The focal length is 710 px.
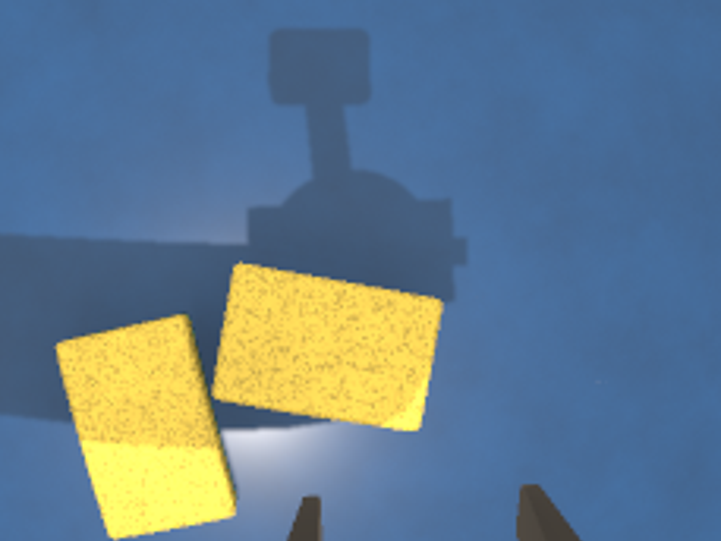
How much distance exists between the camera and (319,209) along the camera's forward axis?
1.231 ft

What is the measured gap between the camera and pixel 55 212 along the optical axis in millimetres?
358

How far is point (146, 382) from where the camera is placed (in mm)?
340

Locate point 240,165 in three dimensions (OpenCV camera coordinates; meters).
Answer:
(-0.064, -0.056, 0.370)

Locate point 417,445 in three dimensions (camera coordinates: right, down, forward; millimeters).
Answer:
(31, 96, 382)

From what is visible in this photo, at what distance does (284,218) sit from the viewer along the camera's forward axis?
37.3cm

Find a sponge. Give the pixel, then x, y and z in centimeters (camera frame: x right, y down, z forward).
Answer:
[325, 347], at (-1.7, 3.7, 33.9)

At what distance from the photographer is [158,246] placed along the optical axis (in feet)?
1.198

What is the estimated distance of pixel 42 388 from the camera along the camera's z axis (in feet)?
1.172

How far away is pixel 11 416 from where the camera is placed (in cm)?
35.5

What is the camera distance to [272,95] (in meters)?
0.372
